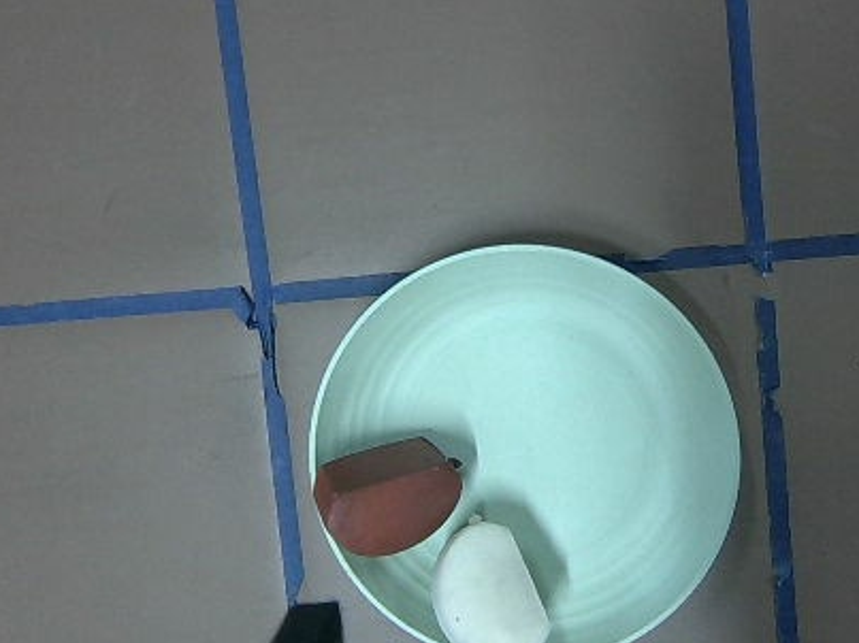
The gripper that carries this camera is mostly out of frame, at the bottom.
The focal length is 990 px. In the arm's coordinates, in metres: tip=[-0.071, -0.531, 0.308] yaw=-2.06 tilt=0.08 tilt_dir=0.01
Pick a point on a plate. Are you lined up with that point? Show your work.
Plate: at (578, 397)
Spot straight below the gripper: (620, 365)
Error right in the image ≈ -0.021 m
Error up in the image ≈ -0.016 m
Image right, in the arm's axes = (cos(yaw), sin(yaw)) = (cos(-2.06), sin(-2.06)) = (-0.470, -0.883)
Image up, in the arm's axes = (-sin(yaw), cos(yaw)) = (0.883, -0.470)
Move = error right × image right + error up × image up = -0.021 × (-0.470, -0.883) + (-0.016) × (0.883, -0.470) = (-0.004, 0.026) m
Target = tip + move = (-0.071, -0.531) + (-0.004, 0.026) = (-0.075, -0.505) m
Length of the move = √((-0.004)² + 0.026²) = 0.026 m
Lined up (within 0.02 m)? 0.026 ≥ 0.02, so no
